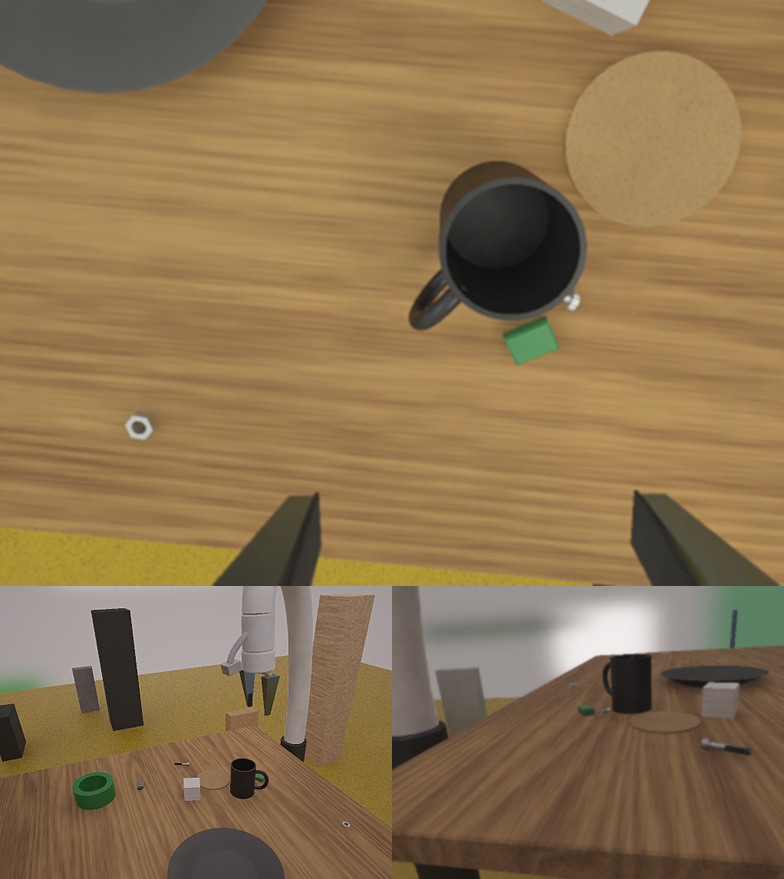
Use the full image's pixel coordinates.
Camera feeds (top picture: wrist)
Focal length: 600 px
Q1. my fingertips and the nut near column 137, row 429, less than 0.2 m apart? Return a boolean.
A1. False

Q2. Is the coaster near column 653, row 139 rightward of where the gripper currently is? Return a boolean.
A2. True

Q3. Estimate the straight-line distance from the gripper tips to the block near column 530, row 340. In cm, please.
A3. About 25.5 cm from the block near column 530, row 340.

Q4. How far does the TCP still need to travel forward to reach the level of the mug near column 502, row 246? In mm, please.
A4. The mug near column 502, row 246: 251 mm.

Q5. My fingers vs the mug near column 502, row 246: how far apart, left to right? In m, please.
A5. Best guess: 0.037 m to the right.

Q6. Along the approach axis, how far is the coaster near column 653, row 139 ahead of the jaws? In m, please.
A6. Around 0.245 m to go.

